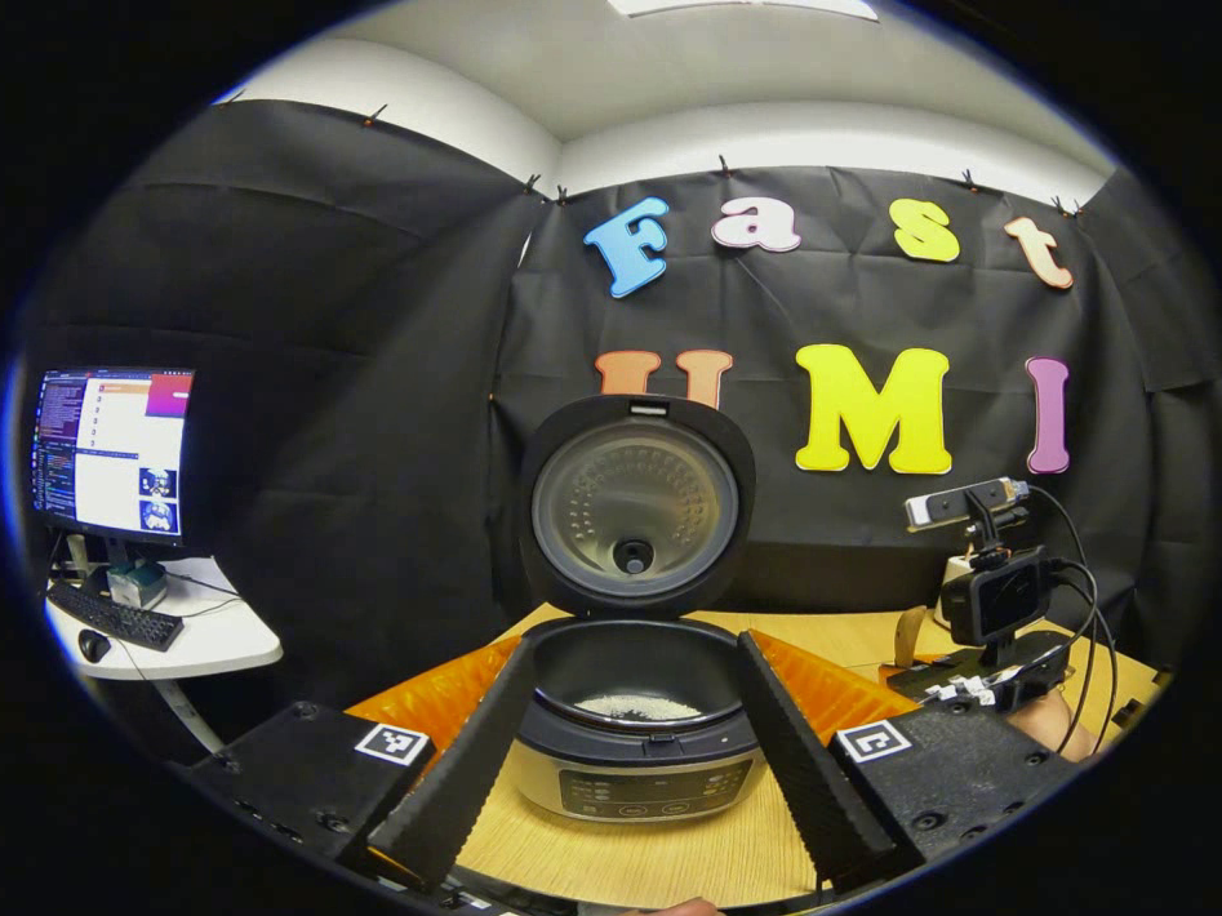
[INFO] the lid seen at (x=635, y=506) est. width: 22.3 cm
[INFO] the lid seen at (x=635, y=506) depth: 40.6 cm
